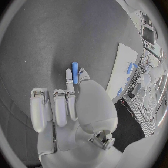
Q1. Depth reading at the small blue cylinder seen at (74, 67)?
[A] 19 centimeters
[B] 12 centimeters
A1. [B] 12 centimeters

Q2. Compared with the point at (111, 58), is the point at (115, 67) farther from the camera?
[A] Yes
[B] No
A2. [A] Yes

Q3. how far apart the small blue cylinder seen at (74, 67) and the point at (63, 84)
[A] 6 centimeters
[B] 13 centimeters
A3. [A] 6 centimeters

